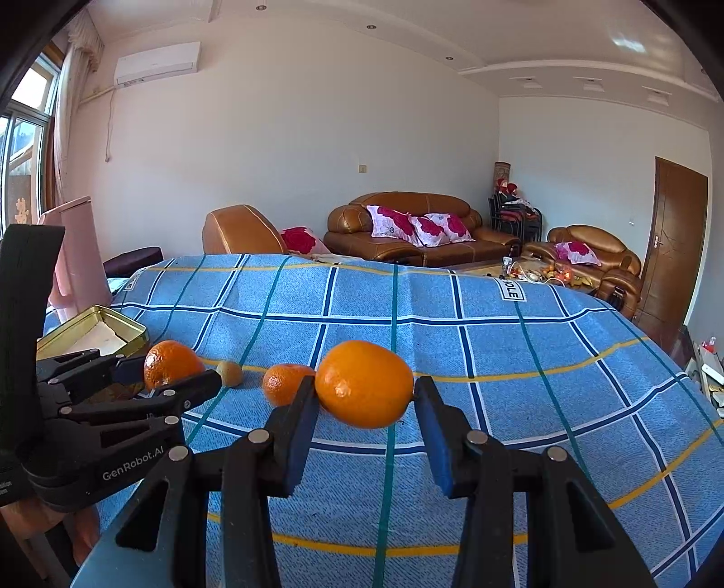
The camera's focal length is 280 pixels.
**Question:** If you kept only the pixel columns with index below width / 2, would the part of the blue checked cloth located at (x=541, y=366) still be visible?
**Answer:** no

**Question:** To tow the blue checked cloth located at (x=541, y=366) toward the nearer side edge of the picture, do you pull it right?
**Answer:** yes

